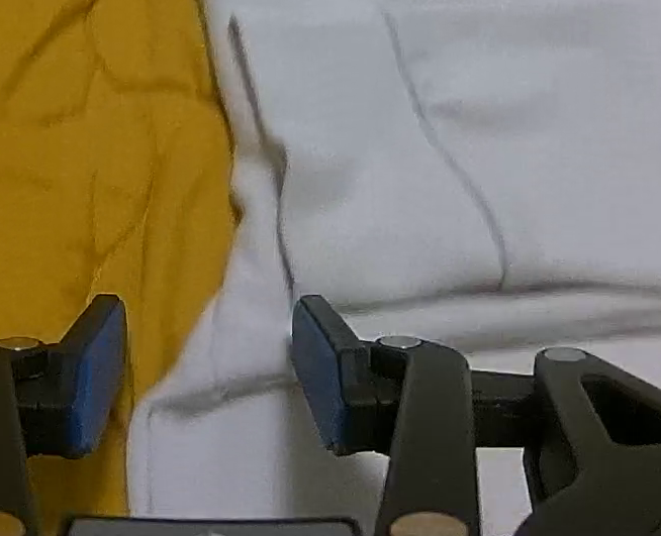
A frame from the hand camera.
Question: Depth-wise, the spot at pixel <511, 9> or the spot at pixel <309, 125>: which comes first?
A: the spot at pixel <511, 9>
B: the spot at pixel <309, 125>
Answer: B

Question: what is distance of the spot at pixel <402, 56> to the camera
A: 1423 millimeters
B: 240 millimeters
C: 434 millimeters
D: 786 millimeters
Answer: B

Question: Of the spot at pixel <338, 230> and the spot at pixel <570, 66>, which sits deeper in the scene?
A: the spot at pixel <570, 66>
B: the spot at pixel <338, 230>
Answer: A

Question: Not the pixel distance, the real one: how far is the spot at pixel <402, 56> from the spot at pixel <309, 125>?
A: 32 millimeters
B: 20 millimeters
C: 51 millimeters
Answer: C

Question: Say how far the spot at pixel <635, 136> is from the spot at pixel <570, 66>.
A: 37 millimeters
B: 153 millimeters
C: 95 millimeters
D: 59 millimeters
Answer: A

Question: Tell me how far into the scene the spot at pixel <448, 32> sits, measured from the camera.
A: 253 millimeters
B: 418 millimeters
C: 688 millimeters
Answer: A

